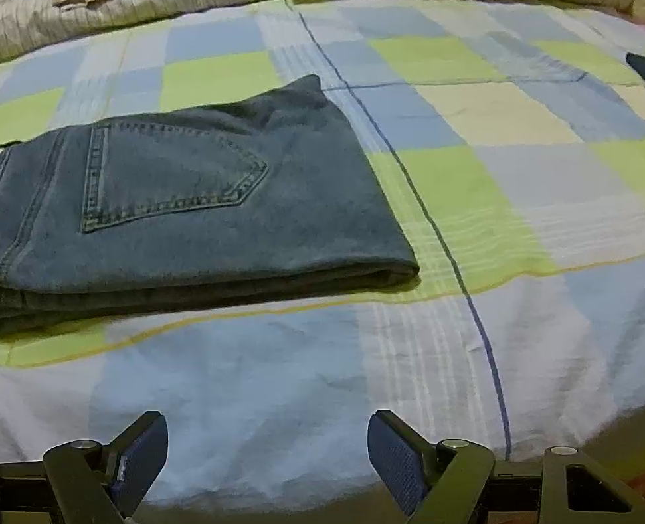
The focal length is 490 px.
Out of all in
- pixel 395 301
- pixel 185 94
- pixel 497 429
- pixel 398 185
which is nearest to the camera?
pixel 497 429

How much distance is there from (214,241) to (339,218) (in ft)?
0.262

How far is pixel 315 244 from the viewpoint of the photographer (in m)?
0.290

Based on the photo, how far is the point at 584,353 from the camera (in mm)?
242

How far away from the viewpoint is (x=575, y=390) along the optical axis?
0.745ft

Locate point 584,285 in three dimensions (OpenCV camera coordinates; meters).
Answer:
(0.163, 0.012, 0.277)

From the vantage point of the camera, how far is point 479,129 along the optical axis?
17.35 inches

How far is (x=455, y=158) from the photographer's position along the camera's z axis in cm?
39.6

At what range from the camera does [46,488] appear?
0.246 feet

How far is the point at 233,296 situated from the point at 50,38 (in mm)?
772

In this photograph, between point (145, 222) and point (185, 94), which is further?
point (185, 94)

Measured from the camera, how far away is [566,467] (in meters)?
0.082

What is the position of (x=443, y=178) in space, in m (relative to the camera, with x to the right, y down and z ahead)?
(0.093, -0.064, 0.370)

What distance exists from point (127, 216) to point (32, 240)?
6.4cm

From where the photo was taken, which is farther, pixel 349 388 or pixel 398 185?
pixel 398 185

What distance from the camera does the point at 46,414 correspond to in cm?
21.1

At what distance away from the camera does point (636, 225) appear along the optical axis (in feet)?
1.064

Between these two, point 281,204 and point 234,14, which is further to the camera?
point 234,14

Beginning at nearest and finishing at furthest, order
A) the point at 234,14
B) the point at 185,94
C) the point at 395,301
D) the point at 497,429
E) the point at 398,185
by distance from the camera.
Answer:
the point at 497,429, the point at 395,301, the point at 398,185, the point at 185,94, the point at 234,14

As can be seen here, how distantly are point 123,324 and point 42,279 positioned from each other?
57 mm

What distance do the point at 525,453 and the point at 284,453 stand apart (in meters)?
0.113

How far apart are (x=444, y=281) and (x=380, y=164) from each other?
0.139 metres

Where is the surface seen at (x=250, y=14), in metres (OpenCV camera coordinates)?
(-0.109, -0.416, 0.751)
